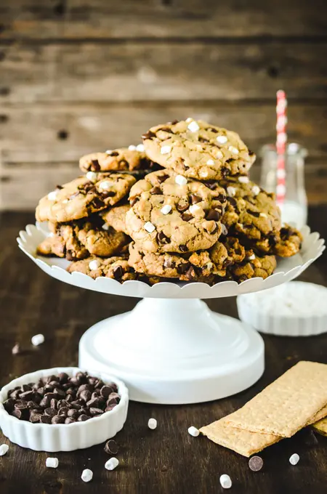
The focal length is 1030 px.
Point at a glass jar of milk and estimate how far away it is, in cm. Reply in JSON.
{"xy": [292, 181], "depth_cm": 130.8}
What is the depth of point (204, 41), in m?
1.755
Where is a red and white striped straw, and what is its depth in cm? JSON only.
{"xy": [280, 144], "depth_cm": 124.7}
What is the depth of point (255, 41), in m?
1.761
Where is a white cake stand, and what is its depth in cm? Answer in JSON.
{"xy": [174, 330], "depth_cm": 84.2}
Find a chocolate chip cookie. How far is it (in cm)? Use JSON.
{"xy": [188, 261], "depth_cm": 78.0}
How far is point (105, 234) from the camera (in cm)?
82.6
